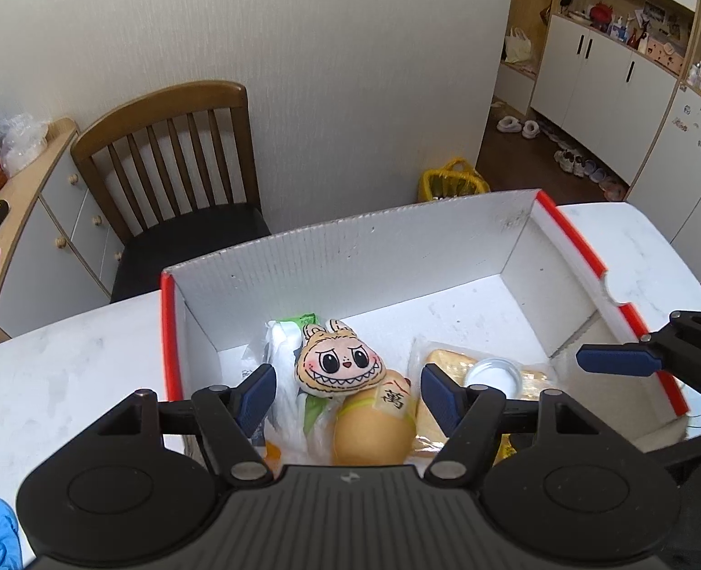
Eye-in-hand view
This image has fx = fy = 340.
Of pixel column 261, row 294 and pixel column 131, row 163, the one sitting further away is pixel column 131, row 163.
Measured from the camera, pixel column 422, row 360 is 256 millimetres away.
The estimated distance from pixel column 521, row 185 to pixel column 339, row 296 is 1838 millimetres.
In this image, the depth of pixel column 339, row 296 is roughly 259 millimetres.
